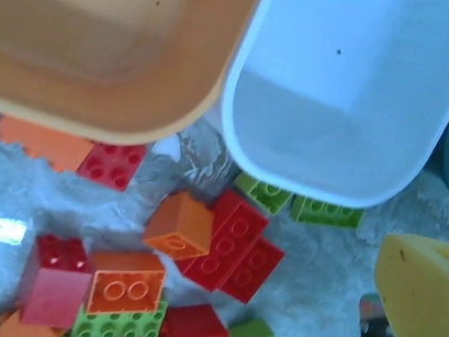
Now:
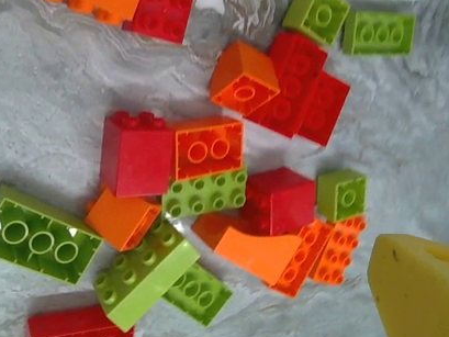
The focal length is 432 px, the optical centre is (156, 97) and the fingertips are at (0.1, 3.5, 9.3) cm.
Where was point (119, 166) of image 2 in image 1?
[31, 296]
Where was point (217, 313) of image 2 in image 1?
out of view
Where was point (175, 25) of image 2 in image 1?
[120, 176]
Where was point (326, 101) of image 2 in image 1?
[257, 263]
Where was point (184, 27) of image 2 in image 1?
[131, 176]
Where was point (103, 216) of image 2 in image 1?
out of view
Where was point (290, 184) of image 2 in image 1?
[201, 333]
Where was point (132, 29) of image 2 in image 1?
[78, 171]
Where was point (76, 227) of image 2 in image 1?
out of view
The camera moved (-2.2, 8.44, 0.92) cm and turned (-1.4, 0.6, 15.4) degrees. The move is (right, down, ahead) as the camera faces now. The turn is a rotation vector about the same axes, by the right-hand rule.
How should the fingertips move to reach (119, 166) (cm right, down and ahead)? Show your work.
Match in image 1: (31, 296)
Lens distortion: small
Corrected for the turn = (31, 296) rotated by (1.4, -0.6, -15.4) degrees = (83, 310)
Parallax in y = 310 − 166 = 144 px
Pixels from centre = 310 − 97 = 213 px
Depth = (focal length × move down − pixels from centre × move ahead) ÷ parallax = (432 × 8.44 − 213 × 0.92) ÷ 144 = (3646.08 − 195.96) ÷ 144 = 3450.12 ÷ 144 = 24.0 cm
Right of the camera = (x − centre x) × depth ÷ focal length = (119 − 156) × 24.0 ÷ 432 = -2.1 cm
Down from the camera = (y − centre y) × depth ÷ focal length = (166 − 97) × 24.0 ÷ 432 = 3.8 cm
Offset = (right, down, depth) − fingertips = (-2.1, 3.8, 24.0) − (0.1, 3.5, 9.3) = (-2.2, 0.3, 14.7) cm
Would closing now pinch that exact spot? no
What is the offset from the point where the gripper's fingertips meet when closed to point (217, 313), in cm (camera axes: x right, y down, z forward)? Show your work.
Match in image 1: out of view, so can't triangulate
Depth by eye ≈ 30.4 cm
Right of the camera = (x − centre x) × depth ÷ focal length = (217 − 156) × 30.4 ÷ 432 = 4.3 cm
Down from the camera = (y − centre y) × depth ÷ focal length = (313 − 97) × 30.4 ÷ 432 = 15.2 cm
Offset = (right, down, depth) − fingertips = (4.3, 15.2, 30.4) − (0.1, 3.5, 9.3) = (4.2, 11.7, 21.1) cm
Would closing now pinch that exact spot? no
